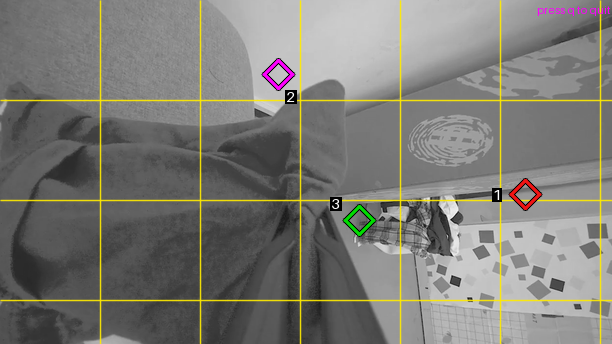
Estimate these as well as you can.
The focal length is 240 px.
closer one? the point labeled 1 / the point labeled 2 the point labeled 2
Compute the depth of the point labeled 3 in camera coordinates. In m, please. 1.26 meters
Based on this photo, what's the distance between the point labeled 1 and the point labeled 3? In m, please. 1.07 meters
